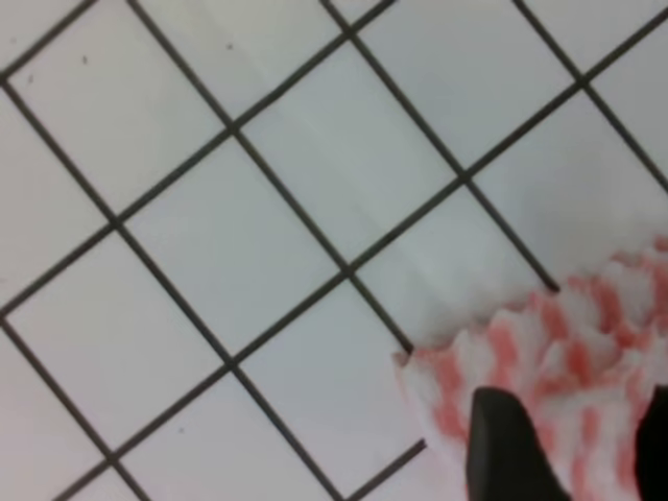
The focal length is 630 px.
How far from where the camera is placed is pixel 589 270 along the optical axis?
0.169m

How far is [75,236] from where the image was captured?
17.1 cm

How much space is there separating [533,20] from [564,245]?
2.41 inches

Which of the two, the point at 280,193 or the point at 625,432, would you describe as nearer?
the point at 625,432

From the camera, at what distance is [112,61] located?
0.171 meters

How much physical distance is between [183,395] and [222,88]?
83 millimetres

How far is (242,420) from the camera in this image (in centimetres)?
17.2

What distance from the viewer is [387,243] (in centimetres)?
17.2

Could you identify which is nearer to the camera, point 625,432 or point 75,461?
point 625,432

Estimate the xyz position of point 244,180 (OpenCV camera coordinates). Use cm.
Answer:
(-2.1, -2.4, 17.1)

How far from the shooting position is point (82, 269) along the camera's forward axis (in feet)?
0.561

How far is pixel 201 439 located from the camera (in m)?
0.172

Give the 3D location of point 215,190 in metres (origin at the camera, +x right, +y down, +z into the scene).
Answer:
(-0.029, -0.021, 0.171)

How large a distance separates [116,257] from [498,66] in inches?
4.52

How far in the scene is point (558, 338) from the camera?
0.496 ft

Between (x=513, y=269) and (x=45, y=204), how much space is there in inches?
4.98

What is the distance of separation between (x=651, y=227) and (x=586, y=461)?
0.066m

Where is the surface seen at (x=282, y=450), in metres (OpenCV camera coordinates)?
(-0.011, 0.049, 0.172)

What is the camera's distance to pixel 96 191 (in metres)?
0.171

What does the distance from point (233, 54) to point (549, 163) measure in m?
0.090
